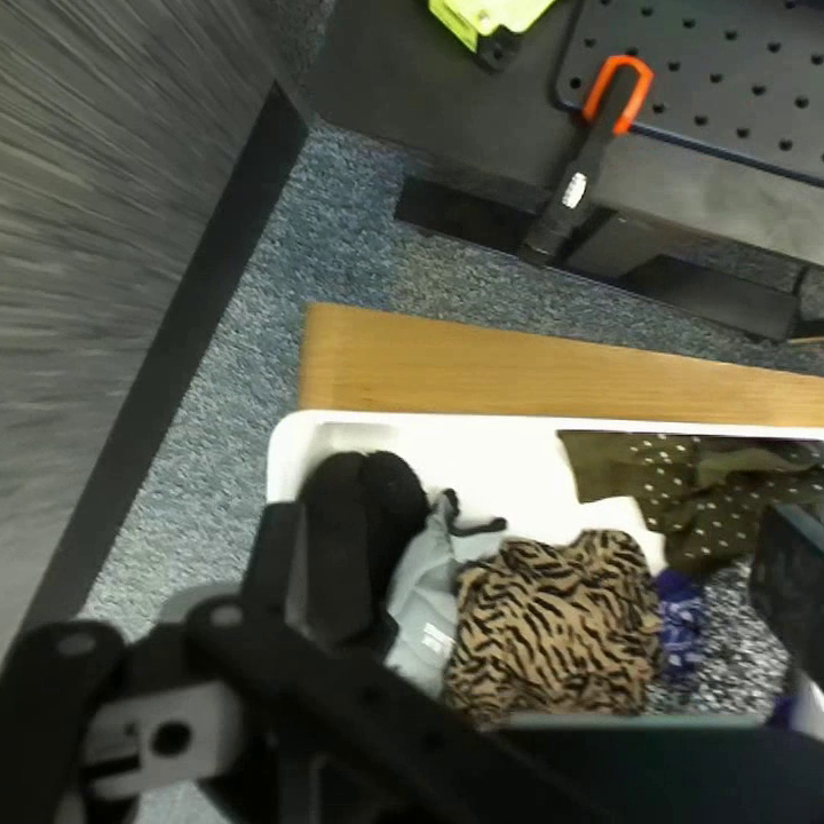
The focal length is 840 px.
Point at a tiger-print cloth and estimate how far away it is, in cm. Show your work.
Pixel: (556, 648)
Opposite edges: (456, 635), (658, 618)
Apparent size = sqrt((658 - 456)^2 + (635 - 618)^2) = 203 px
Physical size: about 15.7 cm
Depth = focal length * physical size / apparent size = 840 * 15.7 / 203 = 65.0 cm
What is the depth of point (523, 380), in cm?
68.1
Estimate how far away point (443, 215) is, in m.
1.303
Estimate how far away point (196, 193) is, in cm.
103.3
